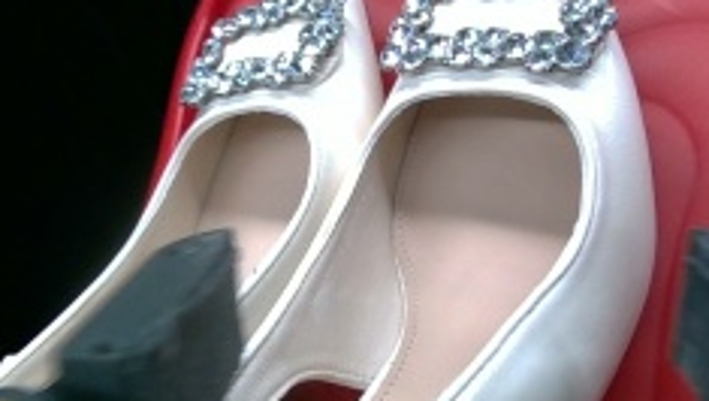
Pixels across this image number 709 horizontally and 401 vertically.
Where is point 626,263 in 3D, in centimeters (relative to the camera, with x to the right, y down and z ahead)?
(6.1, 1.4, 14.2)

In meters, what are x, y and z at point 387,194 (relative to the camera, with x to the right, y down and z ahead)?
(0.010, -0.002, 0.184)

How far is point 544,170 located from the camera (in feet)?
0.547

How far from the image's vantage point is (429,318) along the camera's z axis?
17.0 cm

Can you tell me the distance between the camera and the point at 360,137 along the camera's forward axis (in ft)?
0.610

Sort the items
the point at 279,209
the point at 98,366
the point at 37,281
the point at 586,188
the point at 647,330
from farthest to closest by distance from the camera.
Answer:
the point at 37,281 > the point at 279,209 > the point at 647,330 > the point at 586,188 > the point at 98,366

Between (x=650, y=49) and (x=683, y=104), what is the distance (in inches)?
0.82

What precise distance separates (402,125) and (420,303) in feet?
0.162

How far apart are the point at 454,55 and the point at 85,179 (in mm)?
1385

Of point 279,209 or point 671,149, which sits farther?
point 279,209

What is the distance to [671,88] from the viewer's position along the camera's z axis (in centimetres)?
18.2

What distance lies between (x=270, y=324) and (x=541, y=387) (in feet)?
0.219

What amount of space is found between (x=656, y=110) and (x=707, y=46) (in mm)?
23

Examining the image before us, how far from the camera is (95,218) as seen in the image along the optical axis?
4.719ft

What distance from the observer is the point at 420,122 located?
185 millimetres

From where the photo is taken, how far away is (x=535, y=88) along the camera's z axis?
0.512ft

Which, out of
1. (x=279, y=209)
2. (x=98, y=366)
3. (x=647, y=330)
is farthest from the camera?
(x=279, y=209)

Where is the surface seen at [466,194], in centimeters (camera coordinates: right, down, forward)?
(3.1, -0.2, 17.8)

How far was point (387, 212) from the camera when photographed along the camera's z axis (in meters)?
0.185

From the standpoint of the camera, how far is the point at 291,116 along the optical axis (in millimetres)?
192

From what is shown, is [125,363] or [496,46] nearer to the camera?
[125,363]

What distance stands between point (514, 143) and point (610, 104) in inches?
1.11
